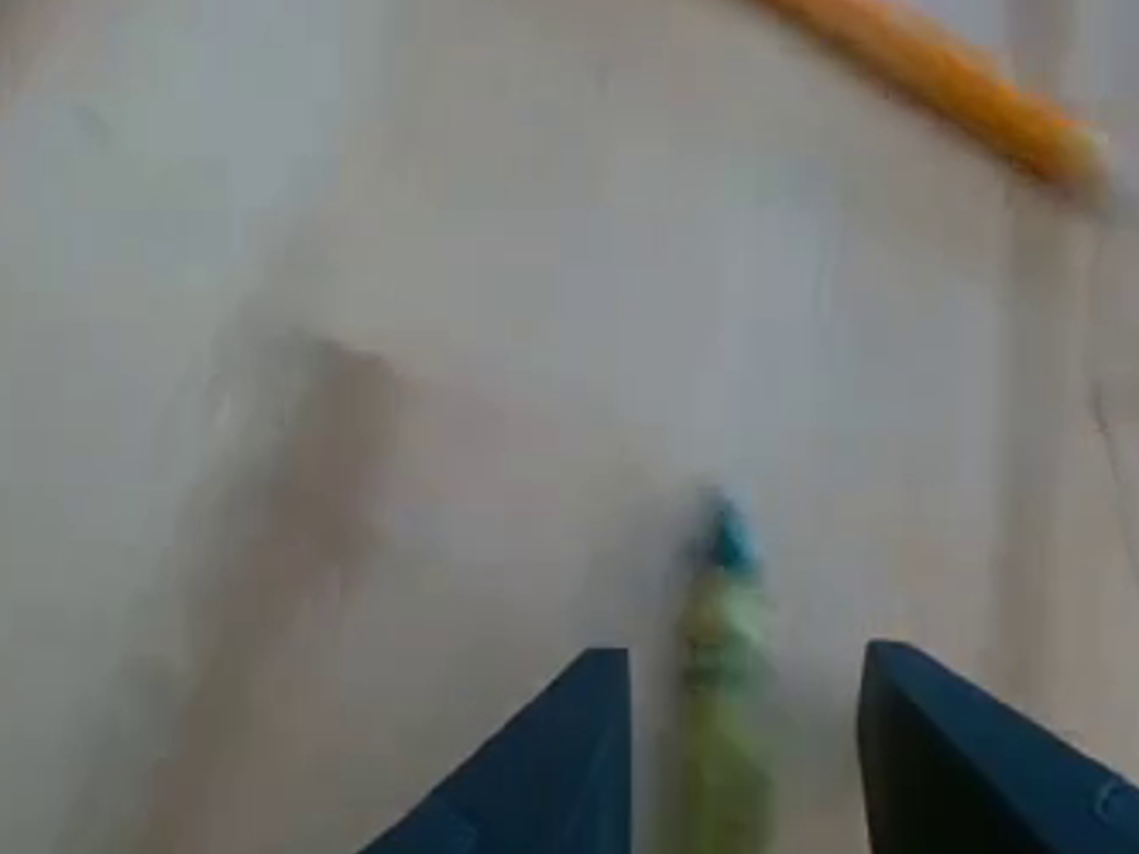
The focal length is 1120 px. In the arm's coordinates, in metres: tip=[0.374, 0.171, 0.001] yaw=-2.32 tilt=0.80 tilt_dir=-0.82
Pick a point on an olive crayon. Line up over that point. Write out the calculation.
Olive crayon: pixel (715, 780)
Where the gripper would land: (732, 701)
Offset right in the image ≈ -0.002 m
Offset up in the image ≈ -0.008 m
Image right, in the arm's axes = (cos(yaw), sin(yaw)) = (cos(-2.32), sin(-2.32)) = (-0.681, -0.732)
Image up, in the arm's axes = (-sin(yaw), cos(yaw)) = (0.732, -0.681)
Move = offset right × image right + offset up × image up = -0.002 × (-0.681, -0.732) + (-0.008) × (0.732, -0.681) = (-0.004, 0.007) m
New position = tip + move = (0.374, 0.171) + (-0.004, 0.007) = (0.370, 0.178) m
Distance to move = √((-0.004)² + 0.007²) = 0.008 m
Lined up already (within 0.02 m)? 0.008 < 0.02, so yes
